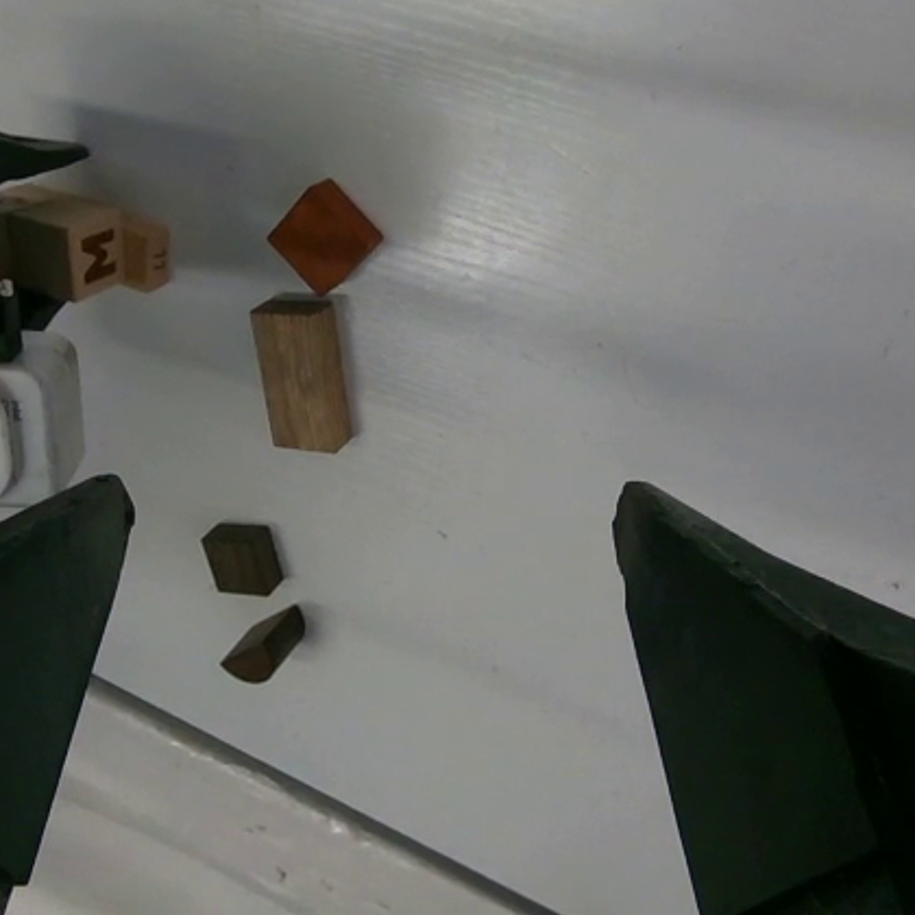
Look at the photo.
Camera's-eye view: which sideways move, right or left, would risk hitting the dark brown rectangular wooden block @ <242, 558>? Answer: left
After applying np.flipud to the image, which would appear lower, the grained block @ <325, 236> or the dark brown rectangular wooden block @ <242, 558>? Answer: the grained block
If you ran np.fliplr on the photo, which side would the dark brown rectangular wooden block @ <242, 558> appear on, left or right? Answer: right
